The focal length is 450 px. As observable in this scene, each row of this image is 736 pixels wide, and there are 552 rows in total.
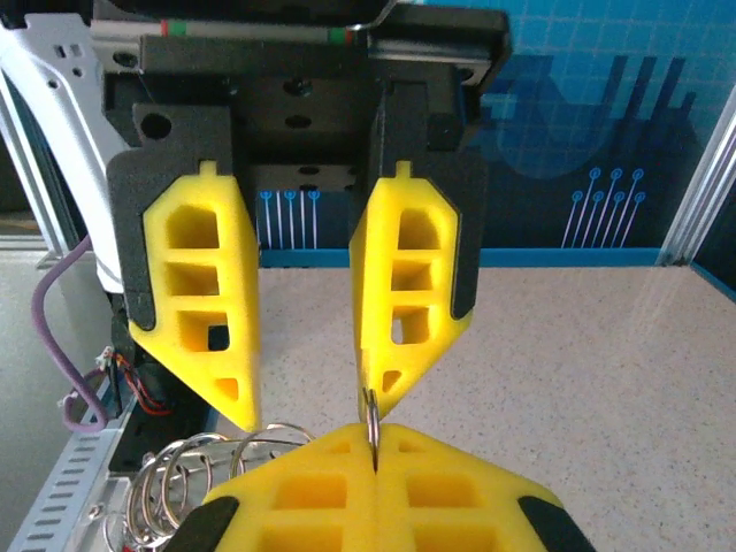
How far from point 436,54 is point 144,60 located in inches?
2.63

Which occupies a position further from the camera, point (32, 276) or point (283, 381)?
point (32, 276)

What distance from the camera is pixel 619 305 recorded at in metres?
0.635

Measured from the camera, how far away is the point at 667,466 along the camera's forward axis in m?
0.417

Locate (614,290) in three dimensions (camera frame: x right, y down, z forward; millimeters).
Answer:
(365, 15, 667)

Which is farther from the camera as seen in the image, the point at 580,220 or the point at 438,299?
the point at 580,220

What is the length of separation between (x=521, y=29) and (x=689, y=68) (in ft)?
0.861

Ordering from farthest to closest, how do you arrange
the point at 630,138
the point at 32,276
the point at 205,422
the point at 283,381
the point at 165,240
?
the point at 630,138
the point at 32,276
the point at 283,381
the point at 205,422
the point at 165,240

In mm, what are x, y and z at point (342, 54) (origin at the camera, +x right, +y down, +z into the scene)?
(-6, -52, 103)

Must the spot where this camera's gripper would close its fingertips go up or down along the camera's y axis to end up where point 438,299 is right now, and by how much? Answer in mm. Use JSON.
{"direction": "up", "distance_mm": 30}

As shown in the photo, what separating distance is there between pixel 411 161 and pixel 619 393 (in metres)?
0.494

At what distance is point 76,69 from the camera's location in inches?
12.25

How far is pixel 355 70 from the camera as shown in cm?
10.3

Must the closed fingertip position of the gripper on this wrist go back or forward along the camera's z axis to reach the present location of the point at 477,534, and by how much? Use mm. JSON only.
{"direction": "back", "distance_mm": 35}

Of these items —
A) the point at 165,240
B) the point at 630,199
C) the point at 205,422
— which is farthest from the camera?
the point at 630,199

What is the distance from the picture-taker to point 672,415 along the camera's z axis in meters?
0.468

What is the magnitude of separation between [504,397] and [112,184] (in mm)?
458

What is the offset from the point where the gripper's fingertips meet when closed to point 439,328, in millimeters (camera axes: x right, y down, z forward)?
(16, -23, 18)

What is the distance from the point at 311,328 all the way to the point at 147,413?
207mm

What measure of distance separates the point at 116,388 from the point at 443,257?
0.444 meters

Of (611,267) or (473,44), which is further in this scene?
(611,267)

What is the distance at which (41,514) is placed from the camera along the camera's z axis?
35.3cm

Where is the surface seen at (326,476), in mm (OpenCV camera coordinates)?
(-7, 31, 71)

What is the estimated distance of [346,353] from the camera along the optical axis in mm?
527

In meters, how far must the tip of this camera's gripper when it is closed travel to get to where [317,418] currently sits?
0.371

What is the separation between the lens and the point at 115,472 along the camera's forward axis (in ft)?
1.253

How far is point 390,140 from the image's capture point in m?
0.102
